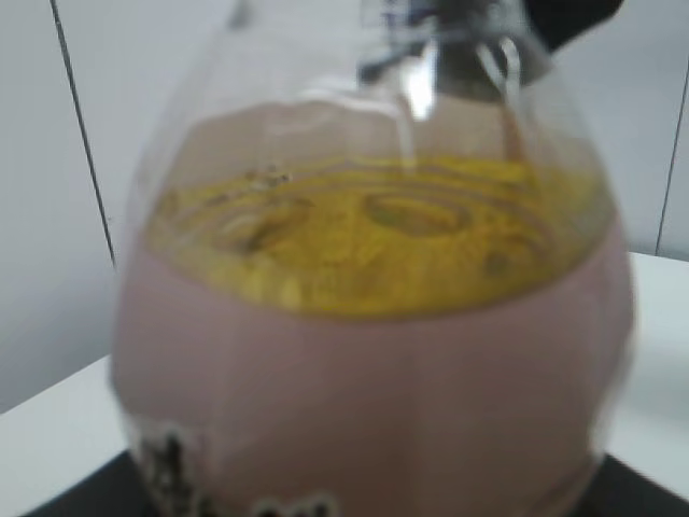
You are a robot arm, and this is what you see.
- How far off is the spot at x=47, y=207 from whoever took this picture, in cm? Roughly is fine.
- 40 cm
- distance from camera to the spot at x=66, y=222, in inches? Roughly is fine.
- 16 in
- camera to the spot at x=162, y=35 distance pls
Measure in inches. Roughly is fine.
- 17 in
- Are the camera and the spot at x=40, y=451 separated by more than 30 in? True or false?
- false
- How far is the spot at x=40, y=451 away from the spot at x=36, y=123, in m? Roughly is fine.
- 0.23 m
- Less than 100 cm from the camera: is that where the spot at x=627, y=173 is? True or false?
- true
